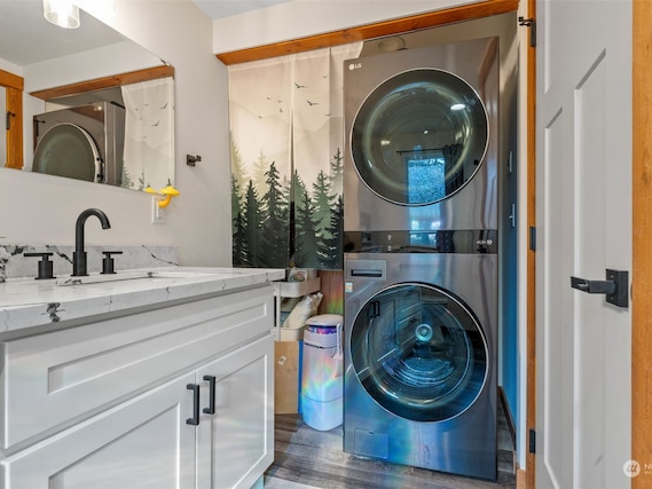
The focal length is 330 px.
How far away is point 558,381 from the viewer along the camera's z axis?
988 millimetres

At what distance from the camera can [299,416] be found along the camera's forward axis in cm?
210

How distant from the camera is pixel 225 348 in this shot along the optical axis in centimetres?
115

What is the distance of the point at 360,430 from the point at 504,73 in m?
2.26

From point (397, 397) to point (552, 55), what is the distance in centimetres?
149

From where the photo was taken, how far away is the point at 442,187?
147 centimetres

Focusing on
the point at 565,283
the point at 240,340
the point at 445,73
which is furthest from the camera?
the point at 445,73

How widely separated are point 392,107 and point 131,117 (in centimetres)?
125

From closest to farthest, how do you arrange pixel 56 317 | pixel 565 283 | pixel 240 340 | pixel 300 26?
pixel 56 317, pixel 565 283, pixel 240 340, pixel 300 26

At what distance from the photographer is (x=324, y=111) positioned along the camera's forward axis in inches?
78.9

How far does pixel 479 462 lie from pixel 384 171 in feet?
4.55

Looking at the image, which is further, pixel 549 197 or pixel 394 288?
pixel 394 288

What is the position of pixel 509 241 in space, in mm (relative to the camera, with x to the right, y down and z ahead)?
(1148, -22, 2005)

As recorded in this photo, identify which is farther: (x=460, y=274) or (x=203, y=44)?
(x=203, y=44)

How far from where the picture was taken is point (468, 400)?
56.0 inches

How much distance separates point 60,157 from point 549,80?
1.82 metres

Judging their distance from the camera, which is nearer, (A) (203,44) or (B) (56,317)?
(B) (56,317)

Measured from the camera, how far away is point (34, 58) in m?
1.28

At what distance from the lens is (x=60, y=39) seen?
1352 millimetres

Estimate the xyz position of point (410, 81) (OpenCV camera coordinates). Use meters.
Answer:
(0.40, -0.76, 1.53)

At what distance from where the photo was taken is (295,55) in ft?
6.83

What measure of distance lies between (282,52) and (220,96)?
1.62ft

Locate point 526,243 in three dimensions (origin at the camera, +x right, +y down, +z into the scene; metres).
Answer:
(0.87, -0.01, 1.38)
